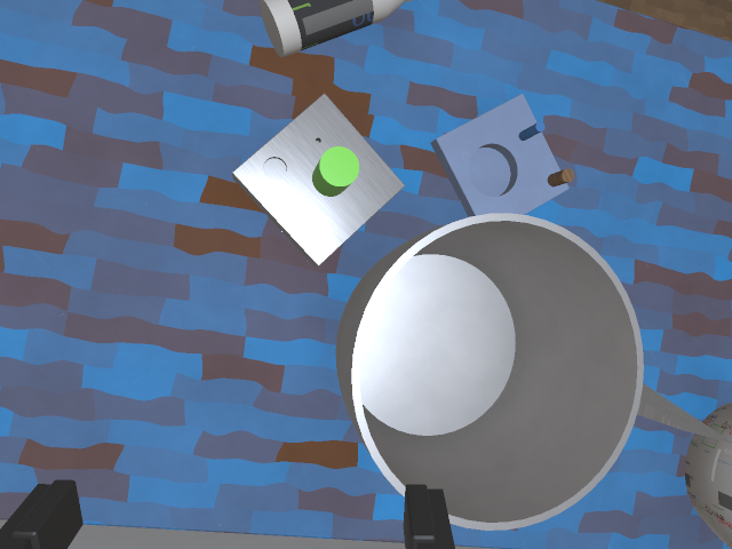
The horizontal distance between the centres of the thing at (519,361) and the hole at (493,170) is 16 cm.
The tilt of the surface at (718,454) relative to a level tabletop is 81°.
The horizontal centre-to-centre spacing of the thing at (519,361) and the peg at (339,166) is 16 cm.
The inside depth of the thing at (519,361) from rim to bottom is 13 cm.
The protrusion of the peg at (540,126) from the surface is 3 cm.
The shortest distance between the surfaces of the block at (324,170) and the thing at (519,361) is 3 cm.
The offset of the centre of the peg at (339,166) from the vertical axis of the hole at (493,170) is 14 cm.
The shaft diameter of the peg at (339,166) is 3 cm.
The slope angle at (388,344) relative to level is 0°.
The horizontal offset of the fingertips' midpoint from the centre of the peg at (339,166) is 15 cm.
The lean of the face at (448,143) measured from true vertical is 90°.
